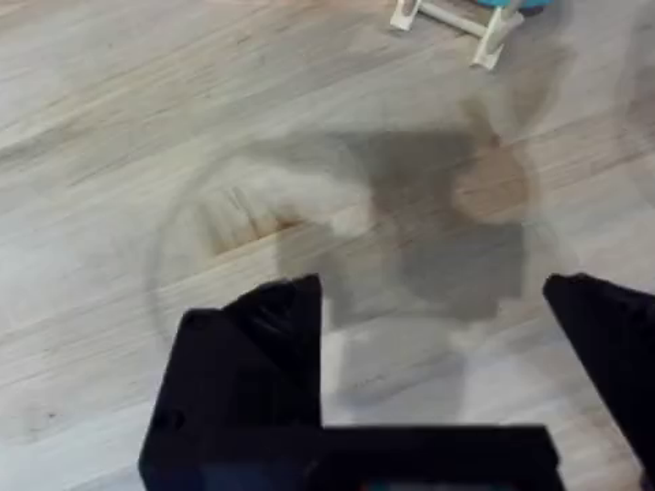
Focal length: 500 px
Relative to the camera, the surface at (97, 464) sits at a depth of 40.7 cm.
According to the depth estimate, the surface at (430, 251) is 39.3 cm from the camera.
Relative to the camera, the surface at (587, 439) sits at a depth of 40.7 cm.
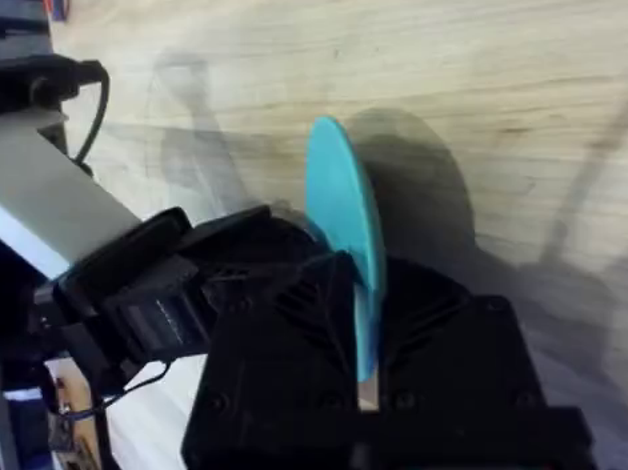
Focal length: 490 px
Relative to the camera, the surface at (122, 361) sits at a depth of 24.8 cm.
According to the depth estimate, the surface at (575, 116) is 14.9 cm from the camera.
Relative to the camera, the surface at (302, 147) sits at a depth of 26.7 cm.
